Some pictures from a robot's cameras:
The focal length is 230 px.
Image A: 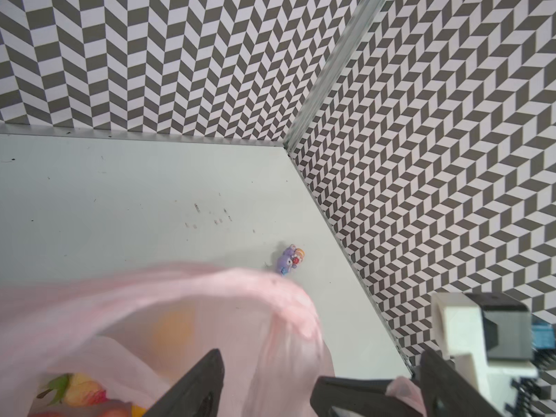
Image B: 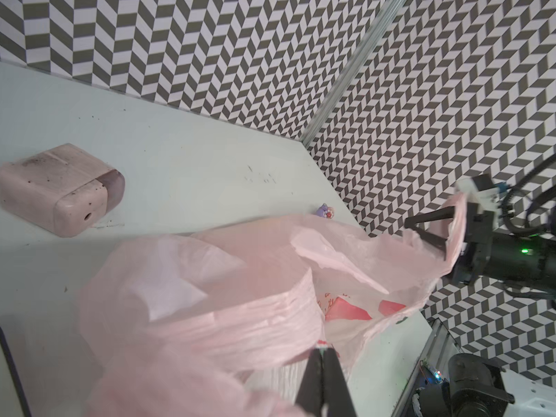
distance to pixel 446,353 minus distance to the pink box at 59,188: 232 millimeters.
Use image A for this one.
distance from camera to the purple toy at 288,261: 476 millimeters.
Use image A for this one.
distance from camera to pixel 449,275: 458 millimeters.
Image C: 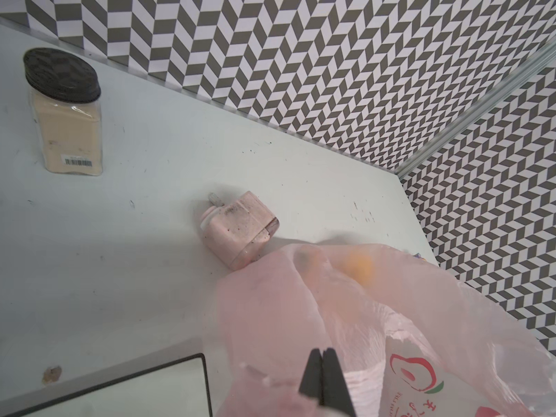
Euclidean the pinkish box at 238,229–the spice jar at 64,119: 173 millimeters.
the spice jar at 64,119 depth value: 241 millimeters.
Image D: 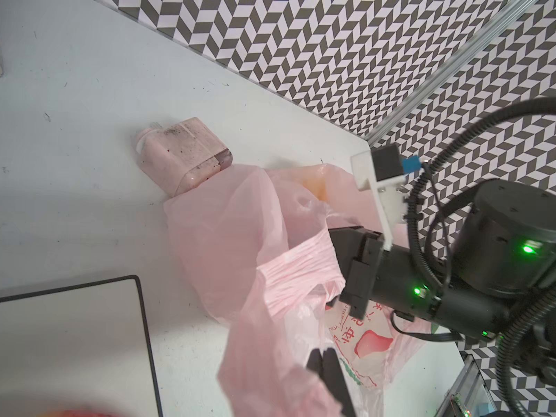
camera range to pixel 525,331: 137 millimeters.
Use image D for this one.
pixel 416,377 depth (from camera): 391 millimeters.
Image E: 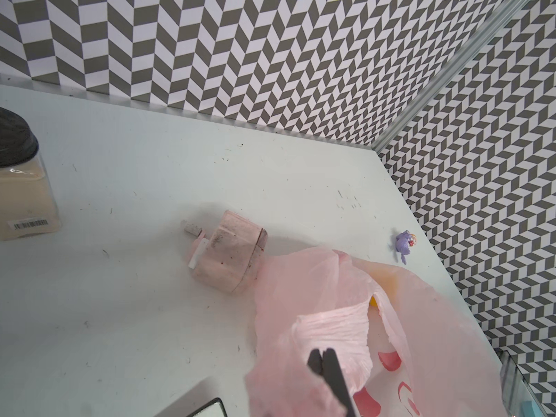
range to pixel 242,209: 390 millimeters.
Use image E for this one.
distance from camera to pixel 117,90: 402 millimeters.
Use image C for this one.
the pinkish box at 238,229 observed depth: 292 millimeters.
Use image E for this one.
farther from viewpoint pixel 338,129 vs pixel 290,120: Pixel 338,129.
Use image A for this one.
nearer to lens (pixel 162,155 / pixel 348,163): Pixel 162,155.
